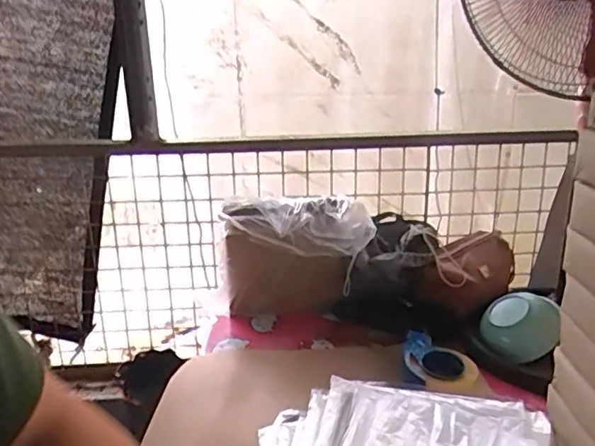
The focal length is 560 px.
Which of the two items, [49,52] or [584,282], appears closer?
[584,282]

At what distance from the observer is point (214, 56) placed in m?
1.948

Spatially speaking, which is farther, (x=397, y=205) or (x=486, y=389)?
(x=397, y=205)

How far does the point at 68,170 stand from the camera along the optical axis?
1.357 metres

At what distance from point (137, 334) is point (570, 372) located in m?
0.949

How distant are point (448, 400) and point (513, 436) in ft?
0.358

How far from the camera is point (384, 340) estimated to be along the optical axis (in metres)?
1.154

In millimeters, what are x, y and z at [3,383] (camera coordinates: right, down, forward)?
(-163, 89, 311)

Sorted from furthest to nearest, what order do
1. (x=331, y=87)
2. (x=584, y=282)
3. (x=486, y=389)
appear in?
1. (x=331, y=87)
2. (x=486, y=389)
3. (x=584, y=282)

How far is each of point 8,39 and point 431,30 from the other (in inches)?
53.54

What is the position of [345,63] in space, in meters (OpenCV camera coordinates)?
(0.178, -0.593, 2.084)

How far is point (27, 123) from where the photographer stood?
1.355 meters

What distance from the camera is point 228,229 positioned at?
4.082ft

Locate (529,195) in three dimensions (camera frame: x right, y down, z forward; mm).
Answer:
(552, -65, 1335)

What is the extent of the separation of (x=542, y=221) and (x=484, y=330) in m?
0.376

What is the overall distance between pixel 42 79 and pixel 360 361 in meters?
1.033

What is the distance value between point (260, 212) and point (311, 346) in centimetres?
29.6

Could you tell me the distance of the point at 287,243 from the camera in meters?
1.172

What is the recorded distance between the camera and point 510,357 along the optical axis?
1.048 m

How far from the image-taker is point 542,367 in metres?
0.992

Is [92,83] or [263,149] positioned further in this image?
[92,83]

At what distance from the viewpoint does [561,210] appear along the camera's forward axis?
4.021ft

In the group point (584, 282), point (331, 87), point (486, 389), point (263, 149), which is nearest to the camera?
point (584, 282)
